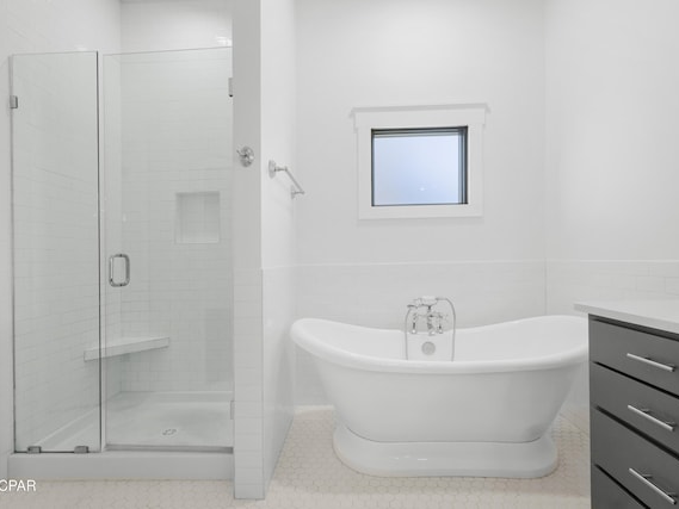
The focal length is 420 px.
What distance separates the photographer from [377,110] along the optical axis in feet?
9.31

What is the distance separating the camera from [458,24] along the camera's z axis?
2.84 m

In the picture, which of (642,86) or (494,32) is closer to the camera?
(642,86)

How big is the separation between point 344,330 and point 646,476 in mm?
1582

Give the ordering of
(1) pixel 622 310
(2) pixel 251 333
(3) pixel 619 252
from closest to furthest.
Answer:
(1) pixel 622 310, (2) pixel 251 333, (3) pixel 619 252

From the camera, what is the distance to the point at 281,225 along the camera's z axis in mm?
2305

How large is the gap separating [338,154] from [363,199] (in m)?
0.35

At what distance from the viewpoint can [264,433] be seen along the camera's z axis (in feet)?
5.95

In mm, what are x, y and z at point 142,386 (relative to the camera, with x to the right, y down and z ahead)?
(-1124, 755, 2384)

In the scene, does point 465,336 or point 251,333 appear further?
point 465,336

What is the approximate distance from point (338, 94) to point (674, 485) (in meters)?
2.58

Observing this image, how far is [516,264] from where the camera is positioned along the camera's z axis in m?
2.82

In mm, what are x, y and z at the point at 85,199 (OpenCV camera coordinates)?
(-1360, -294, 2229)

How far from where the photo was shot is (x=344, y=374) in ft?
6.25

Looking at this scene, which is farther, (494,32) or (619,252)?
(494,32)

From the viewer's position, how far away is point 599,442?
1.34m

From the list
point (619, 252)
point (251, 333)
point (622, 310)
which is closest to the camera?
point (622, 310)

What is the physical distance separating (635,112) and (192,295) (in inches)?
96.8

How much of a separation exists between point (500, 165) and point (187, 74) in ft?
6.68

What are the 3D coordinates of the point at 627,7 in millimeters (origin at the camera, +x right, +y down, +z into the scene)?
(1415, -1217, 2103)

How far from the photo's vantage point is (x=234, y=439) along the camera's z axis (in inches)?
71.8

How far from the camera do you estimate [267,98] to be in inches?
76.9

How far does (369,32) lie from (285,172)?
127 cm
